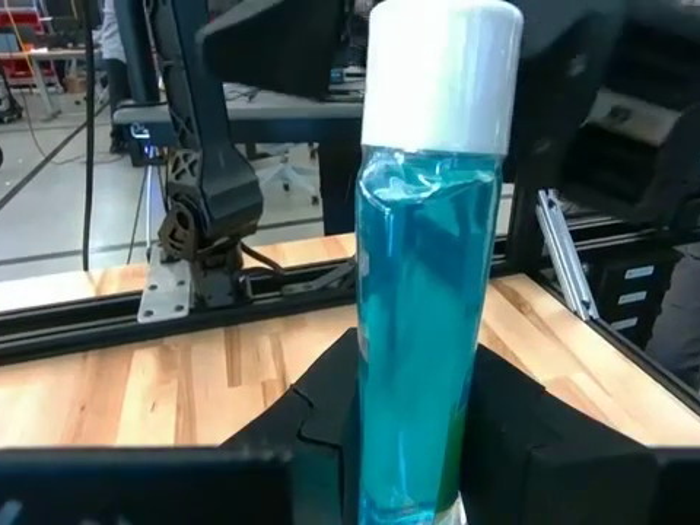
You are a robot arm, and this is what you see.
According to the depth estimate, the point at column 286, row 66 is one hundred fifty-six millimetres from the camera.
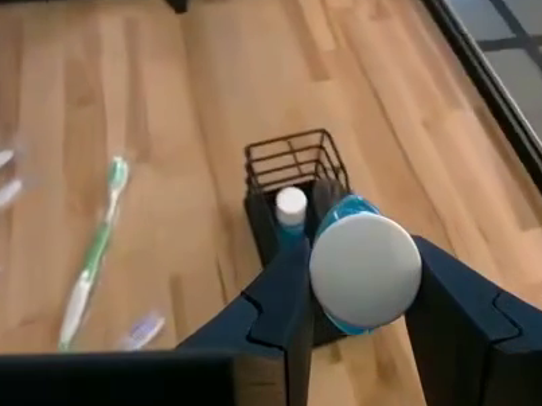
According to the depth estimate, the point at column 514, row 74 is one thousand six hundred ninety-five millimetres from the camera.
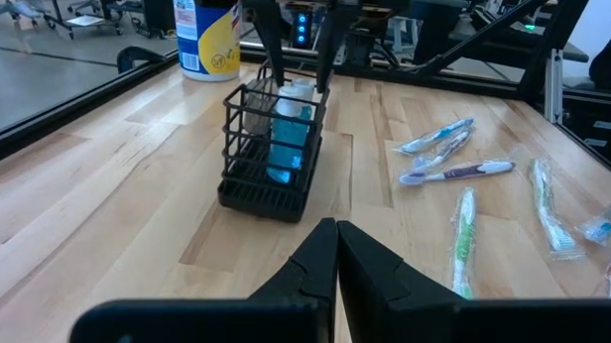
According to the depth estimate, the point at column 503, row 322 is thirty-five millimetres from the camera.
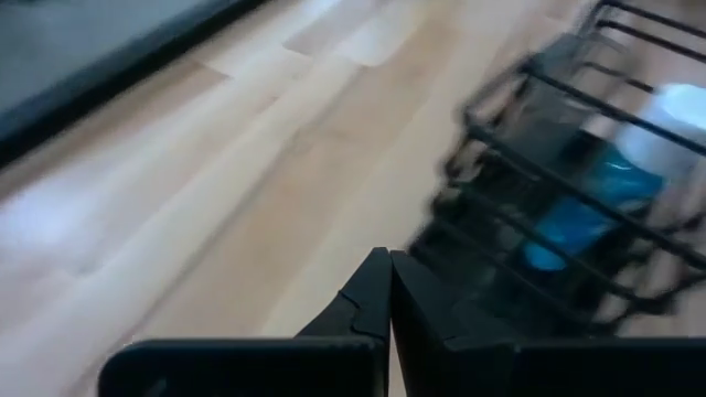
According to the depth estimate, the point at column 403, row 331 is eighty-five millimetres from the camera.
